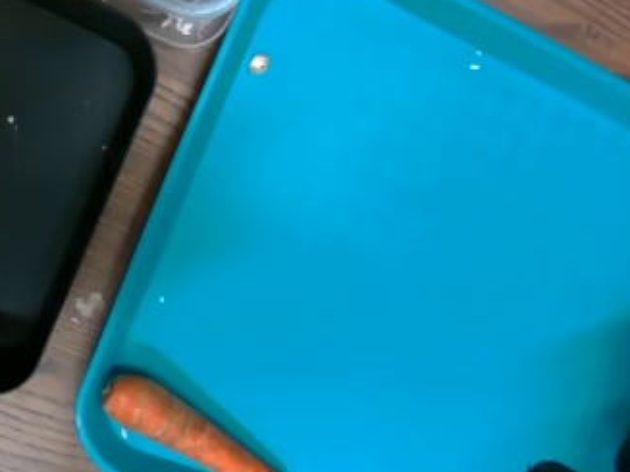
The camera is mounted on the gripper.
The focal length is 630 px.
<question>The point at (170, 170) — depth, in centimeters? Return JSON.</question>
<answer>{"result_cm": 29.9}</answer>
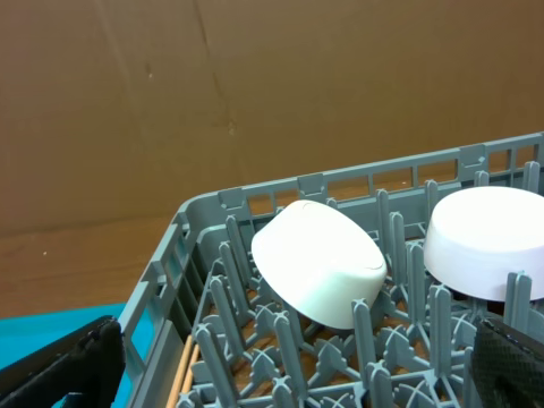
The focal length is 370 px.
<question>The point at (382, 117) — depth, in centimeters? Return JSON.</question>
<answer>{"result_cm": 56.5}</answer>
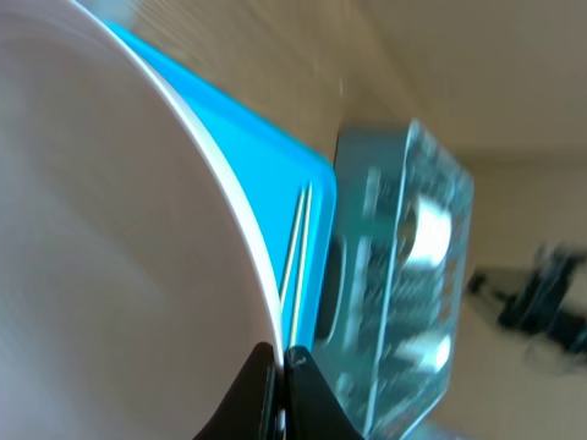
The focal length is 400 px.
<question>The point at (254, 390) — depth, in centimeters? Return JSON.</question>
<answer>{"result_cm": 6.8}</answer>
